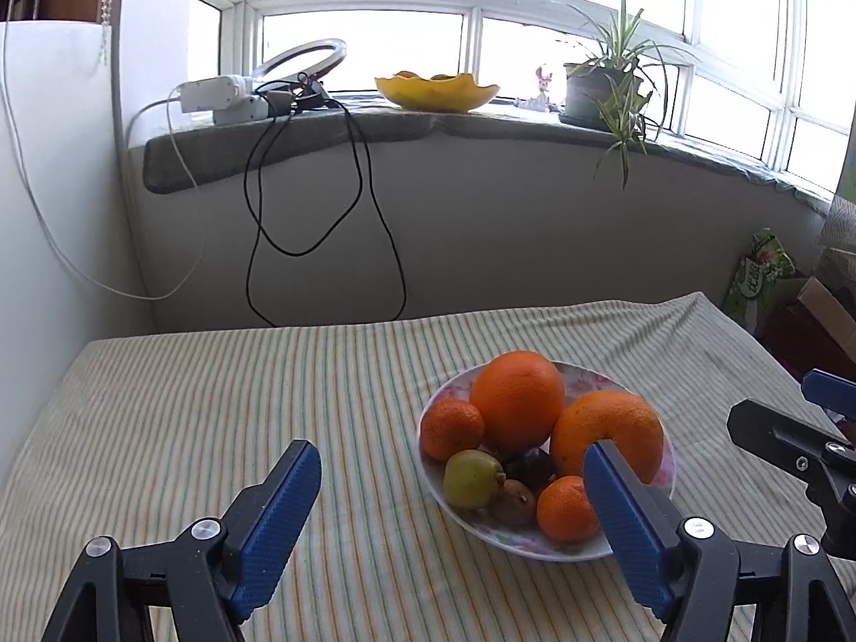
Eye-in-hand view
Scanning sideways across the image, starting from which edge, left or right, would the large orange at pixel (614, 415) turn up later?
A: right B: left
B

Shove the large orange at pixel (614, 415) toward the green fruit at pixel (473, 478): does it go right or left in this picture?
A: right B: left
B

